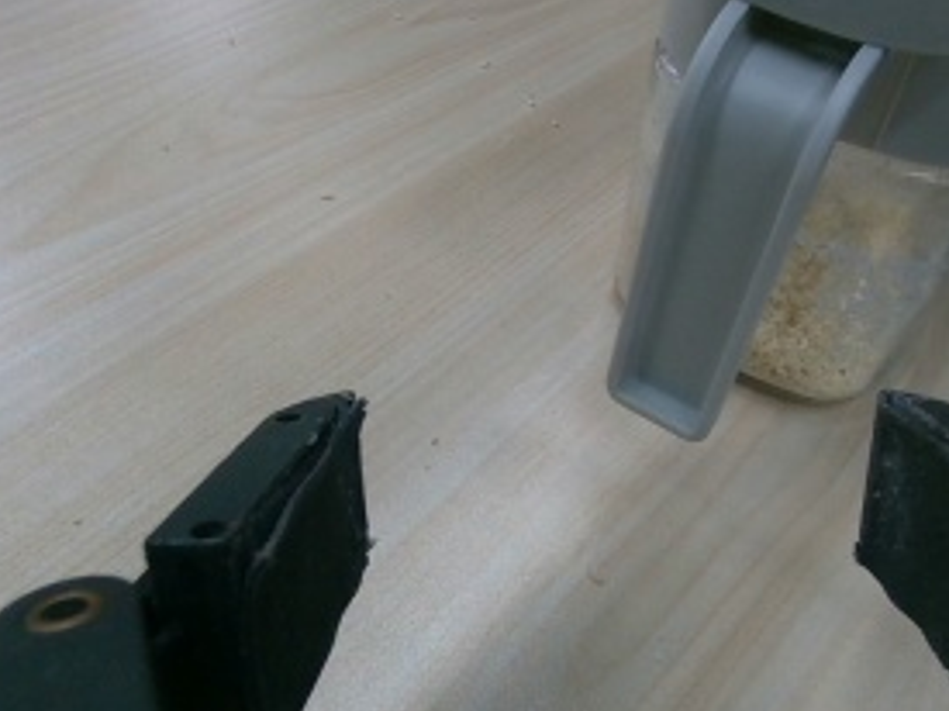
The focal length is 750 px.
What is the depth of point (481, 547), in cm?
14.9
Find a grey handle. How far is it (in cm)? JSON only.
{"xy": [778, 74], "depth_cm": 10.4}
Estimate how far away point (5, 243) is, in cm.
19.1
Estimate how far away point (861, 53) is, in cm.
9.9
